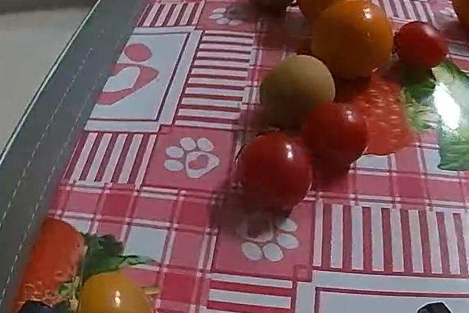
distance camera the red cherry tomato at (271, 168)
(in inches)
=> It's roughly 4.9 inches from the lens.
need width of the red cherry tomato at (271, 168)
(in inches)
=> I'd estimate 0.9 inches.
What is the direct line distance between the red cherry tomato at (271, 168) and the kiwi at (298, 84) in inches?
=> Approximately 1.4 inches.
